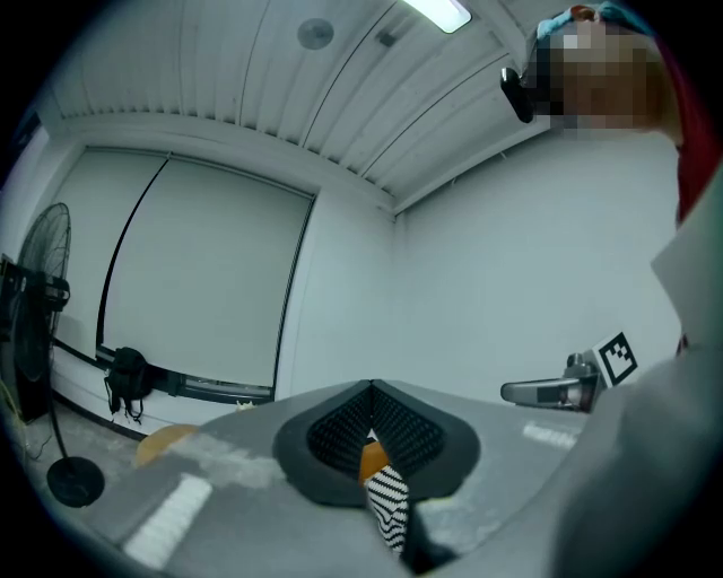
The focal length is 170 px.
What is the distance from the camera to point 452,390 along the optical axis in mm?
1095

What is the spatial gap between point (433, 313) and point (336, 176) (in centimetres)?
167.5

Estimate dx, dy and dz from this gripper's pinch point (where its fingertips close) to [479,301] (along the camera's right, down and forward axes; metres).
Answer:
(0.839, 0.035, 0.996)

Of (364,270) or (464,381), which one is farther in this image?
(364,270)

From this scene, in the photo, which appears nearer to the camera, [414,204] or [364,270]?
[364,270]

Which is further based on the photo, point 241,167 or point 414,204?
point 414,204

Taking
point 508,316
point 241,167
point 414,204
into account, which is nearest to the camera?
point 508,316

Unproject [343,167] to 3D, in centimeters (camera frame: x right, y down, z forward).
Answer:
(-21.8, -135.9, 164.5)

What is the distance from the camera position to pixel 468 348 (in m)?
1.093

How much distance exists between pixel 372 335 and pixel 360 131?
1942 millimetres

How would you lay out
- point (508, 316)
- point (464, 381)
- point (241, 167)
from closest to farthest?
1. point (508, 316)
2. point (464, 381)
3. point (241, 167)

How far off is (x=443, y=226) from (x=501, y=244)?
603 millimetres

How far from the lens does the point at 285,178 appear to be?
1.477 meters

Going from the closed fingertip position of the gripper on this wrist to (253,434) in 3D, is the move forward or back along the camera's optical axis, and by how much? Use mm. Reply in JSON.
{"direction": "back", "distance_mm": 58}

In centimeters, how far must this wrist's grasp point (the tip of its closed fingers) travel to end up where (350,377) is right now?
151.0

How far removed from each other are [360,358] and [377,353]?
0.194 m

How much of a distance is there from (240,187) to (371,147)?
1.347 meters

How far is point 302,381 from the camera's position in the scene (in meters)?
1.212

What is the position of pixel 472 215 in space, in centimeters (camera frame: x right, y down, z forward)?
(94.3, -64.9, 125.8)

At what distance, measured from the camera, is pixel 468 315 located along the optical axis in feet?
3.789

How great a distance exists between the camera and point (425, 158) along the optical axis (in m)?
1.393

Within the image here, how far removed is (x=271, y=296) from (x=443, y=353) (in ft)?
4.938

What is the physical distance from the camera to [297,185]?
5.148ft

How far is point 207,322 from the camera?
104.2 cm

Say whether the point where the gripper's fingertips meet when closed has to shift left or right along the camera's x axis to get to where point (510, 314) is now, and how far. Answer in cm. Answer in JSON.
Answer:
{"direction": "right", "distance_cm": 94.5}

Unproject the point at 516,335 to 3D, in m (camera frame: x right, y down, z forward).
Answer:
(0.960, 0.289, 0.837)

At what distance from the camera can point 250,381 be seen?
1133 mm
